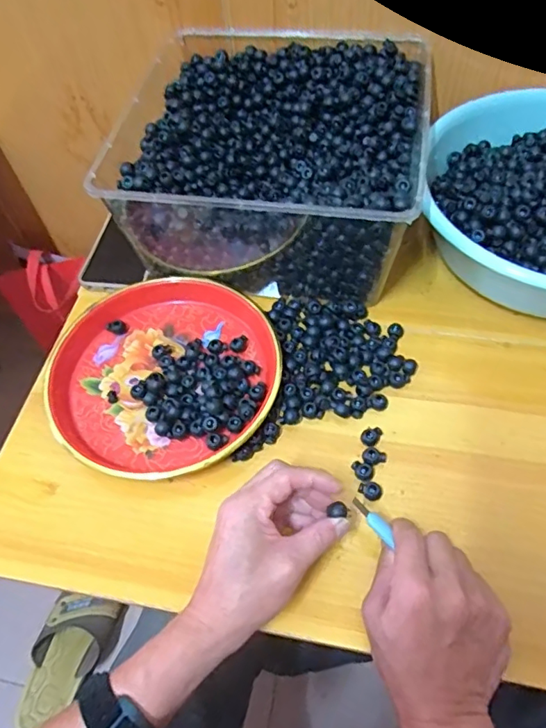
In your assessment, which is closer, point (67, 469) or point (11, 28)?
point (67, 469)

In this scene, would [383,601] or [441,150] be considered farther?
[441,150]

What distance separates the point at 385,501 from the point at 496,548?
0.296 feet

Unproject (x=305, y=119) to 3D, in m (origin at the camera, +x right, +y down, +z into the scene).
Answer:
(0.034, -0.256, 0.560)

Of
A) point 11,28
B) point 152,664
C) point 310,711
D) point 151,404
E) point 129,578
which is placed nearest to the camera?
point 152,664

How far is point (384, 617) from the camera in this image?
14.18 inches

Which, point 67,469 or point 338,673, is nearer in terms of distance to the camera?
point 67,469

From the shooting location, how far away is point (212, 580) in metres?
0.37

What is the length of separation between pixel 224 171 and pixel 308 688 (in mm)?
708

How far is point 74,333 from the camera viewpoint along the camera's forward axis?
0.53 m

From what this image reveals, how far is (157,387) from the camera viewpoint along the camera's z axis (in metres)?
0.50

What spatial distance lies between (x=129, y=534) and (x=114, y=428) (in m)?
0.10

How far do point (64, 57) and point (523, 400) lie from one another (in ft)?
2.08

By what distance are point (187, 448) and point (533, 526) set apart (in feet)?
0.96

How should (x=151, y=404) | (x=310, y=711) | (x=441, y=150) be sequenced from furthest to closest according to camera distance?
(x=310, y=711), (x=441, y=150), (x=151, y=404)

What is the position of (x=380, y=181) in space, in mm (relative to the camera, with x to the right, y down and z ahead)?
(98, -167, 489)

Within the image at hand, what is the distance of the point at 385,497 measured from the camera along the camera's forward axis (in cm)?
44.9

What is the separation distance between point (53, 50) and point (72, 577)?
58.1 cm

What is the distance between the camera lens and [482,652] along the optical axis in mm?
350

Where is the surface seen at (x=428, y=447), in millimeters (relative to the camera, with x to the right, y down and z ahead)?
(136, 73, 468)

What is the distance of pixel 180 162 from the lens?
1.759ft

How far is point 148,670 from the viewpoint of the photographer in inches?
13.17

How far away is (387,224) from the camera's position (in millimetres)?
438
